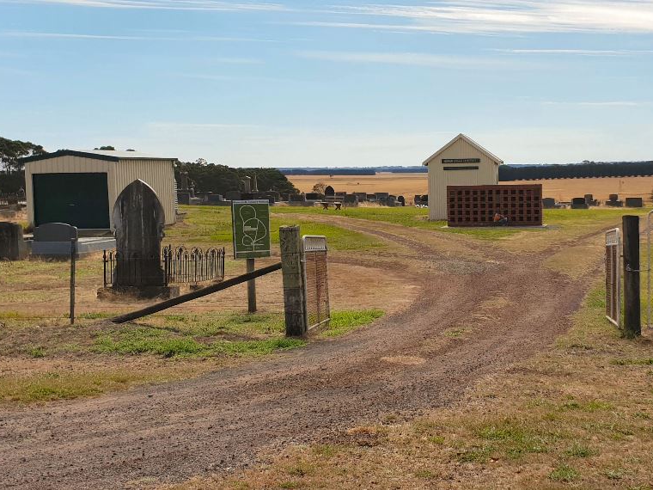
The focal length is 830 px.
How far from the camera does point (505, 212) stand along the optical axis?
41189mm

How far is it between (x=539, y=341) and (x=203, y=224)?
1269 inches

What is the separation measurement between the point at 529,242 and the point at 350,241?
7202 mm

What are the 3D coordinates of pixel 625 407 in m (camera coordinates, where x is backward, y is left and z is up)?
(-8.77, -3.18, -1.73)

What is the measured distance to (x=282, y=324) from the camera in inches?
601

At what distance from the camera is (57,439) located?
26.9ft

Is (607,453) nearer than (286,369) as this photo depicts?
Yes

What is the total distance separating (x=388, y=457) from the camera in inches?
287

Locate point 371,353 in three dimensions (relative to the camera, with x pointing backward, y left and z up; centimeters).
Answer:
(-1206, -65, -157)

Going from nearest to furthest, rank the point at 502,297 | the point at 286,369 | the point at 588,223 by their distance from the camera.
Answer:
1. the point at 286,369
2. the point at 502,297
3. the point at 588,223

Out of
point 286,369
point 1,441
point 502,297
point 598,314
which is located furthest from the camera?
point 502,297

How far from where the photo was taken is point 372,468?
277 inches

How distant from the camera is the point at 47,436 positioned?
8.35 metres

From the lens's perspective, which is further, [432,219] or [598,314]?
[432,219]

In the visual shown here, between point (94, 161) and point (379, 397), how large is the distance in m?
31.1

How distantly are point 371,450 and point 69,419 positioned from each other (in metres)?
3.48

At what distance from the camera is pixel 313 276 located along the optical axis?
14443 millimetres

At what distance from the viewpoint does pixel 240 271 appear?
985 inches

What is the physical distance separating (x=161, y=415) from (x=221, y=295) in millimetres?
11354

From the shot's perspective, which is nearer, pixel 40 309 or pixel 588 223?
pixel 40 309

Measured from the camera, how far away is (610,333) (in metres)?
13.1

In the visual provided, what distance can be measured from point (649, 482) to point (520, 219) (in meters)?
35.3

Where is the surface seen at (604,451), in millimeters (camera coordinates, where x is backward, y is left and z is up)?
(-7309, -2459, -1828)
